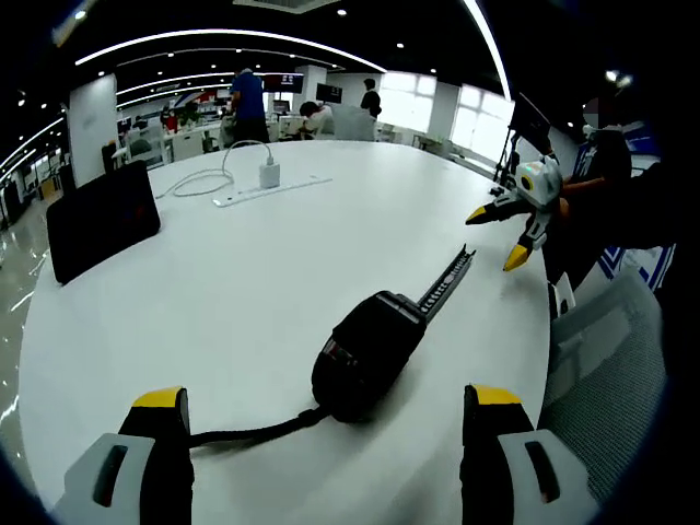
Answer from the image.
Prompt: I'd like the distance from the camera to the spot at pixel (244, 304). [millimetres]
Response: Looking through the camera, the spot at pixel (244, 304) is about 223 mm away.

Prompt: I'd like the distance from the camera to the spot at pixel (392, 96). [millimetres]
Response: Looking through the camera, the spot at pixel (392, 96) is about 4652 mm away.

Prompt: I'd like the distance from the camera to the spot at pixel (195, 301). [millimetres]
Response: Looking through the camera, the spot at pixel (195, 301) is about 214 mm away.

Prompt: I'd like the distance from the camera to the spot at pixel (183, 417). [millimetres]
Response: Looking through the camera, the spot at pixel (183, 417) is about 71 mm away.

